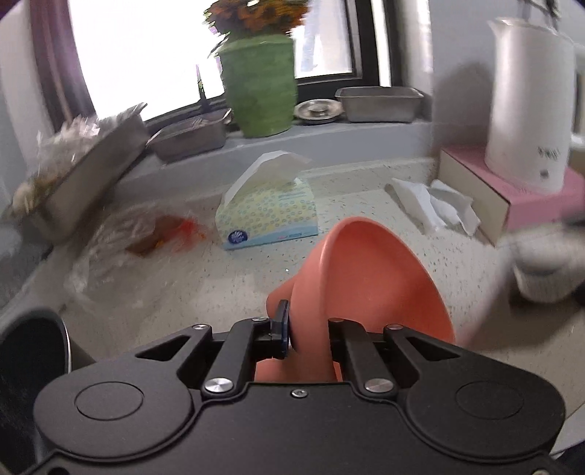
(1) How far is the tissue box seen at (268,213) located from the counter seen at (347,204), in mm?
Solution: 132mm
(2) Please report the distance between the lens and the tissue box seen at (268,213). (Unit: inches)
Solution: 13.1in
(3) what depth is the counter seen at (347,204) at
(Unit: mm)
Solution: 403mm
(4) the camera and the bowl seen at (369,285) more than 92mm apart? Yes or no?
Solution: yes
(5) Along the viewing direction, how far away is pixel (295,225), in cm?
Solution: 34.3cm
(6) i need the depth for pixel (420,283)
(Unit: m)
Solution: 0.182m
